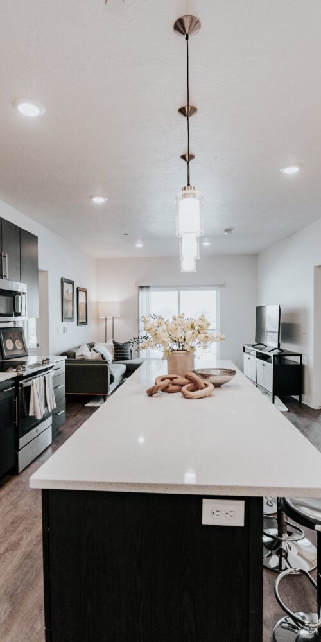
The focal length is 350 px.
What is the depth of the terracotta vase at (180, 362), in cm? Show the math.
Edges: (166, 363), (194, 363)
True size ≈ 18.1 cm
Size in pixels = 194 − 166 = 28 px
Depth = focal length × true size / size in pixels = 350 × 18.1 / 28 = 226.3 cm
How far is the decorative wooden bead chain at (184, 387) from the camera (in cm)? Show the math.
Edges: (148, 388), (213, 392)
True size ≈ 38.4 cm
Size in pixels = √((213 − 148)² + (392 − 388)²) = 65 px
Depth = focal length × true size / size in pixels = 350 × 38.4 / 65 = 206.8 cm
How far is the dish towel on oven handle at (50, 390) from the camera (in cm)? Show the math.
Edges: (47, 373), (52, 412)
True size ≈ 38.0 cm
Size in pixels = √((52 − 47)² + (412 − 373)²) = 39 px
Depth = focal length × true size / size in pixels = 350 × 38.0 / 39 = 341.0 cm
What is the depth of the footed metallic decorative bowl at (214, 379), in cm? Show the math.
Edges: (194, 373), (235, 371)
True size ≈ 26.6 cm
Size in pixels = √((235 − 194)² + (373 − 371)²) = 41 px
Depth = focal length × true size / size in pixels = 350 × 26.6 / 41 = 227.1 cm
